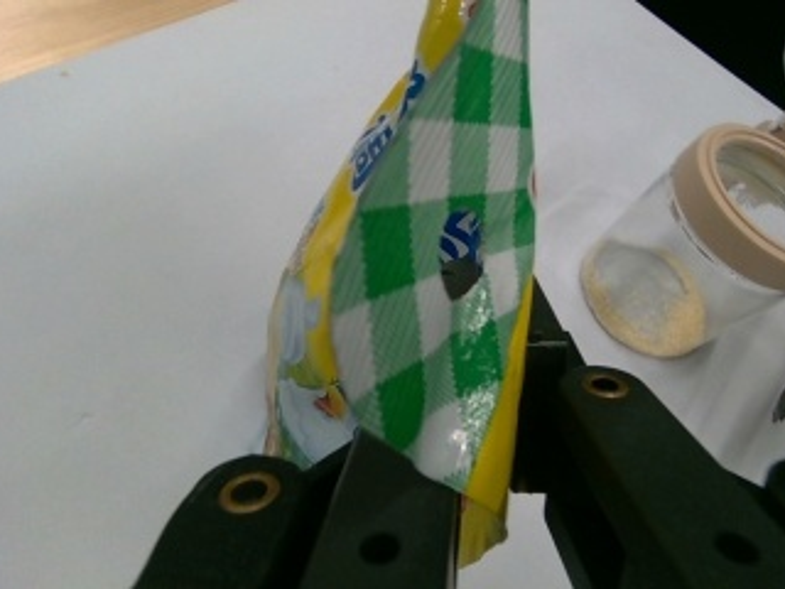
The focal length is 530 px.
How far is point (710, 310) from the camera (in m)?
0.244
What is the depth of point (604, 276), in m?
0.280
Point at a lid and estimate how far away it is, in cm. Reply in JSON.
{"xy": [746, 187], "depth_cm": 25.6}
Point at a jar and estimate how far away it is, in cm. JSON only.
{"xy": [732, 236], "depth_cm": 20.9}
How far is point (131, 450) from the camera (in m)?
0.197
